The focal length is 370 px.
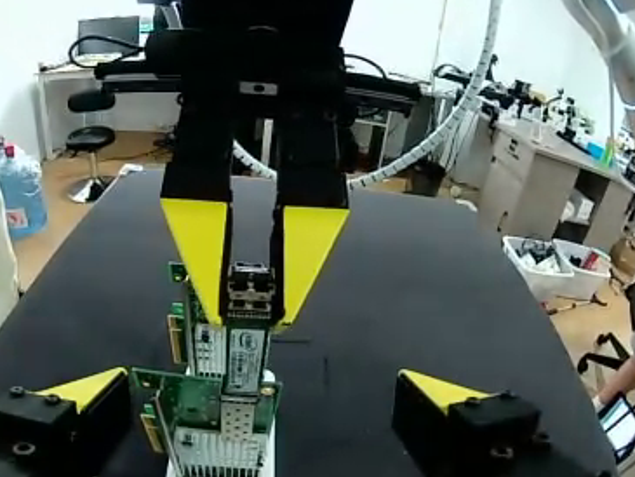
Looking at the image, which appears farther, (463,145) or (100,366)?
(463,145)

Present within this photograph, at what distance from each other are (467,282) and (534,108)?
77.10 inches

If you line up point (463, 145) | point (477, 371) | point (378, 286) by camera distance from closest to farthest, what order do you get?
point (477, 371)
point (378, 286)
point (463, 145)

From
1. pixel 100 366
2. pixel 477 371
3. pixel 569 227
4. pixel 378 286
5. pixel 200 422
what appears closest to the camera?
pixel 200 422

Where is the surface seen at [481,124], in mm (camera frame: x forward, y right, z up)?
(2333, 1183, 793)

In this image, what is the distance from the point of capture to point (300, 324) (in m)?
0.377

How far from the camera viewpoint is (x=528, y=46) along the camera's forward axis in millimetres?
2492

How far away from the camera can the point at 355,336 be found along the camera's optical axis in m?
0.375

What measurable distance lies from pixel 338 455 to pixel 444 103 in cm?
263.9

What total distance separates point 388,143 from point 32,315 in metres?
2.857

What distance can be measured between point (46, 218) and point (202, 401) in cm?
202.4

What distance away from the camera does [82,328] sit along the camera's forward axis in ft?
1.010

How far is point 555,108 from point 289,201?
315.2 centimetres

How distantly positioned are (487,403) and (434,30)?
3170 millimetres

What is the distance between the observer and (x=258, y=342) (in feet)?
0.432

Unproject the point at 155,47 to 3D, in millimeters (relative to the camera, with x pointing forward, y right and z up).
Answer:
(130, -66, 83)

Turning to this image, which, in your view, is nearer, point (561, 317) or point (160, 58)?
point (160, 58)

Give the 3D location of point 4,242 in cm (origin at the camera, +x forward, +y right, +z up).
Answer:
(74.8, -86.7, -1.1)

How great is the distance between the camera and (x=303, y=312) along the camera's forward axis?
39.2 centimetres

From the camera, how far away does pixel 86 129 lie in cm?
182.4

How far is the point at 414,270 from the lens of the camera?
49.2 cm

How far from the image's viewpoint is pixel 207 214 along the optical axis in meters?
0.134

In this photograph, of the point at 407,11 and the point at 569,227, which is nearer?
the point at 569,227
